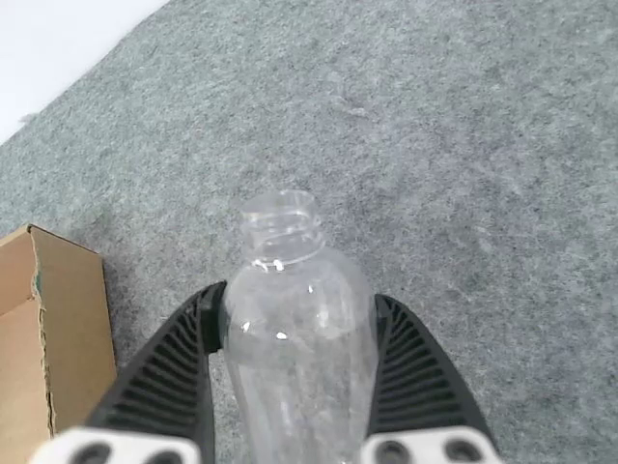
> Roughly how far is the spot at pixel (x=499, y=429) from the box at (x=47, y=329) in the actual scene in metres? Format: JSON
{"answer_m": 0.215}
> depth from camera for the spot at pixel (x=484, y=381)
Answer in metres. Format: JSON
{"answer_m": 0.190}
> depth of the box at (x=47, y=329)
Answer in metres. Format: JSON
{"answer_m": 0.216}
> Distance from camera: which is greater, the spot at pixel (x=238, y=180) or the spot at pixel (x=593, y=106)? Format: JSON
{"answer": "spot at pixel (x=238, y=180)"}
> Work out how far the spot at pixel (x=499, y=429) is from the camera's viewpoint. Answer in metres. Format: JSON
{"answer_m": 0.182}
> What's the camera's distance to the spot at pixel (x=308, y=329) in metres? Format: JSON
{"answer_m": 0.131}
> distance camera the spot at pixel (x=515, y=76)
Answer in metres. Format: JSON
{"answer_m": 0.241}
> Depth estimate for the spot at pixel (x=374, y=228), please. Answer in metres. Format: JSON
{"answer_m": 0.235}
